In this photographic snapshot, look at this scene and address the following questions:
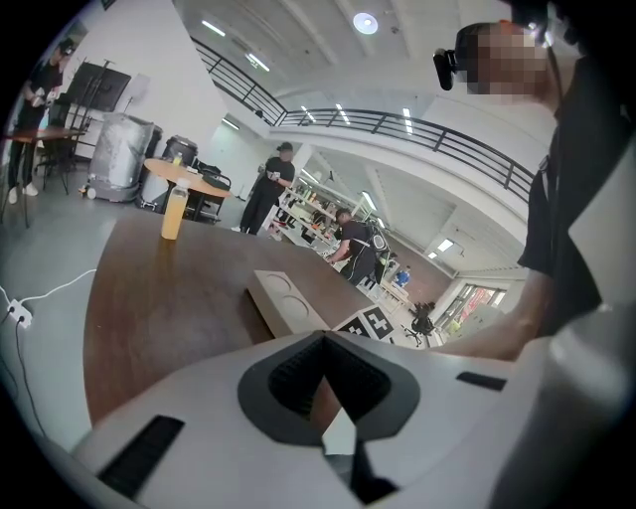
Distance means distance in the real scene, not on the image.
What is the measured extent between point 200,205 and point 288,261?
58.91 inches

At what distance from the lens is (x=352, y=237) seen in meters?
1.52

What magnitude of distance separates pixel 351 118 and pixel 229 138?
409.0 cm

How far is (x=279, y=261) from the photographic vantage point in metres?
0.70

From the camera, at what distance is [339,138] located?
8.191 ft

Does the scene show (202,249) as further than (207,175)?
No

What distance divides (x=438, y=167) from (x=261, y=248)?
2405 millimetres

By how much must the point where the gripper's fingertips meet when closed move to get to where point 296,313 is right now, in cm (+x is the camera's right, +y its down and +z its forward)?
(-6.4, 8.9, 24.0)

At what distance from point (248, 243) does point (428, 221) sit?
14.153 ft

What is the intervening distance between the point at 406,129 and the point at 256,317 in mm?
3432

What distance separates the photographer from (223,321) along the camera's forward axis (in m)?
0.28

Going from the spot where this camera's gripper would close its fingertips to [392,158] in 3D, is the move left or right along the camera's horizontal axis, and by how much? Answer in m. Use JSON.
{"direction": "right", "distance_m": 1.098}

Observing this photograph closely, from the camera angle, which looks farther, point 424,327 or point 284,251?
point 424,327

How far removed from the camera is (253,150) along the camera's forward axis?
467.9cm

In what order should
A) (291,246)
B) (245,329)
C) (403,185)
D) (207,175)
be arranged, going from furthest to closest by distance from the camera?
(403,185) > (207,175) > (291,246) > (245,329)

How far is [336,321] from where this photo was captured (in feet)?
1.77

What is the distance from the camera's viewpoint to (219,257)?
447mm

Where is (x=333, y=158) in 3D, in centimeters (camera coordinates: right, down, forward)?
(38.9, -269.9, 374.8)

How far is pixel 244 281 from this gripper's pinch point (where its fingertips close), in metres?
0.40

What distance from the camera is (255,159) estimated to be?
16.143ft

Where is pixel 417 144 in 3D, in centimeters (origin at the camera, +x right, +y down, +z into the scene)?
(165.8, -186.9, 191.8)

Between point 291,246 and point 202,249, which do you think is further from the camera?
point 291,246

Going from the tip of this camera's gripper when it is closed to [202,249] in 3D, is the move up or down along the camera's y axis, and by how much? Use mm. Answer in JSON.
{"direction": "up", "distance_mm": 74}

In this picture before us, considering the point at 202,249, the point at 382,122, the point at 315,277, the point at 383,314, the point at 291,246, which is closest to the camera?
the point at 383,314

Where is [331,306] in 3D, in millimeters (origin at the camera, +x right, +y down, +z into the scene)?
(51, 220, 619)

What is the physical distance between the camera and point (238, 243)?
60.6cm

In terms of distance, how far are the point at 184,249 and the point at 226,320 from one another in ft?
0.90
